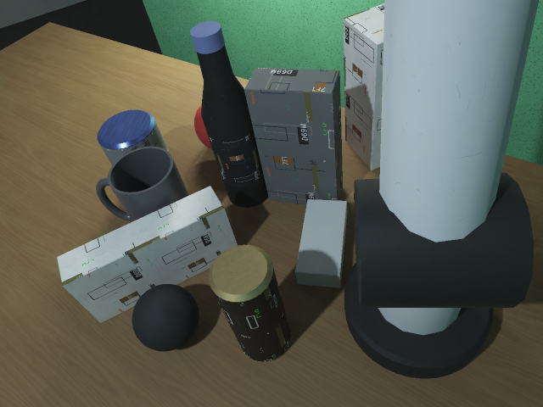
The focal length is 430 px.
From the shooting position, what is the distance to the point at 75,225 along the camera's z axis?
584 millimetres

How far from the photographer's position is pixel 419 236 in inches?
11.60

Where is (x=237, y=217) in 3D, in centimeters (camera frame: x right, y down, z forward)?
(-4.3, 1.8, 55.1)

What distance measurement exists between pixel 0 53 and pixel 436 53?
1.057 metres

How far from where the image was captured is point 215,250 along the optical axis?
19.30 inches

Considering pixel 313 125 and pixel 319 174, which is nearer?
pixel 313 125

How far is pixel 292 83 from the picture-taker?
1.395 ft

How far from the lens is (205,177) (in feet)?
1.996

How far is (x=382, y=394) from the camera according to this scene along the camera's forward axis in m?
0.389

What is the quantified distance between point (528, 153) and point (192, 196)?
725 mm

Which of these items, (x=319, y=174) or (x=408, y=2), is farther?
(x=319, y=174)

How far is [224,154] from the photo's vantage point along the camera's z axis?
49.1 cm

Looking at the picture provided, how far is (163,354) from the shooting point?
44.5 cm

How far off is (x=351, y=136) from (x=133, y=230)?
1.035 ft

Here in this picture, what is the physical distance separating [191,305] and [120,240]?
4.00 inches

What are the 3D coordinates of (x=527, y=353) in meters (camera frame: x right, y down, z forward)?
(0.237, 0.139, 0.394)

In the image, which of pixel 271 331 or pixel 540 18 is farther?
pixel 540 18
